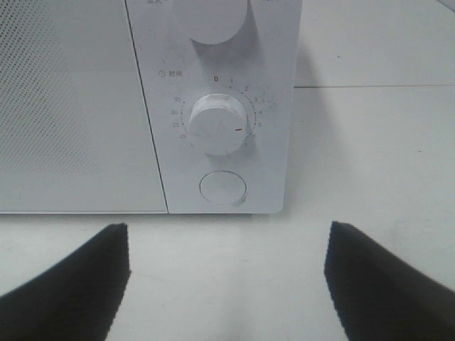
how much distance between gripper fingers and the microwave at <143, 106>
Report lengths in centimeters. 13.7 centimeters.
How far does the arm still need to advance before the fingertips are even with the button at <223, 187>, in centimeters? 14.2 centimeters.
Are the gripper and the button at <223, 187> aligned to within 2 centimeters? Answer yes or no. No.
